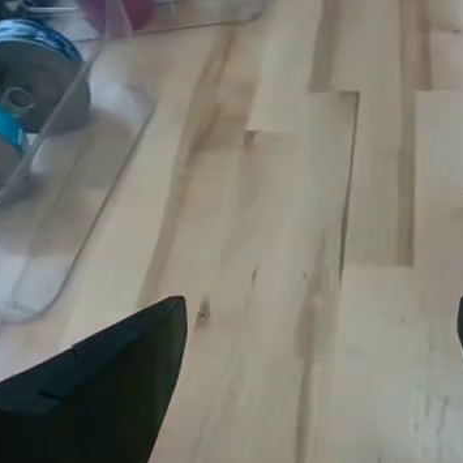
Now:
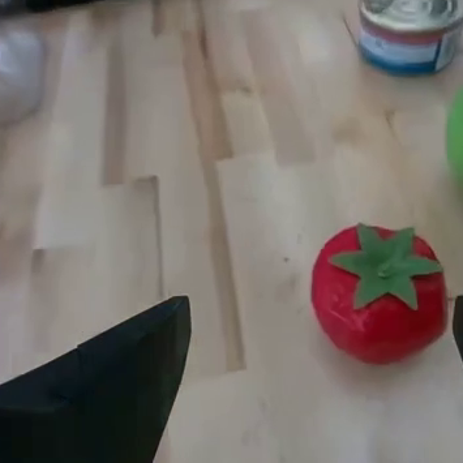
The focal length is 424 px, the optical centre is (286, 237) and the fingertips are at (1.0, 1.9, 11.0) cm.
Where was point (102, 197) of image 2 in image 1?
[308, 100]
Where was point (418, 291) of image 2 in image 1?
out of view
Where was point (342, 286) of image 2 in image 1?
out of view
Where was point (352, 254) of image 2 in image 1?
out of view
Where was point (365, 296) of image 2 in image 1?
out of view
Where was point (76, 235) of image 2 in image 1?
[282, 126]
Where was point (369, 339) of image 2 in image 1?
out of view
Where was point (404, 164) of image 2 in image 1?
out of view
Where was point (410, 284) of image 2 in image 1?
out of view
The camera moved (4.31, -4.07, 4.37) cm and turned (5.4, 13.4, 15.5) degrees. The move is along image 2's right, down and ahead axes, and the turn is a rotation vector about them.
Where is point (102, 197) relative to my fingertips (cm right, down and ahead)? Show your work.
In image 1: (308, 100)
Lens distortion: small
With the camera's turn undone = (308, 100) rotated by (-5.4, -13.4, -15.5) degrees = (177, 152)
Shift in x = 177 - 102 = 75 px
Pixels from centre = 177 - 286 = -109 px
Depth = (focal length · move right - pixels from centre · move ahead) / shift = (424 · 4.31 - (-109) · 4.37) / 75 = (1827.44 - (-476.33)) / 75 = 2303.77 / 75 = 30.7 cm
Right of the camera = (x - centre x) · depth / focal length = (102 - 286) · 30.7 / 424 = -13.3 cm
Down from the camera = (y - centre y) · depth / focal length = (197 - 237) · 30.7 / 424 = -2.9 cm
From the fingertips = (right, down, depth) - fingertips = (-13.3, -2.9, 30.7) - (1.0, 1.9, 11.0) = (-14.3, -4.8, 19.7) cm
Between the fingers? no
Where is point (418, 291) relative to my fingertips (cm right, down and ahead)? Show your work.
In image 1: out of view, so can't triangulate
Depth ≈ 17.8 cm
Right of the camera = (x - centre x) · depth / focal length = (418 - 286) · 17.8 / 424 = 5.5 cm
Down from the camera = (y - centre y) · depth / focal length = (291 - 237) · 17.8 / 424 = 2.3 cm
From the fingertips = (right, down, depth) - fingertips = (5.5, 2.3, 17.8) - (1.0, 1.9, 11.0) = (4.5, 0.4, 6.8) cm
Between the fingers? no
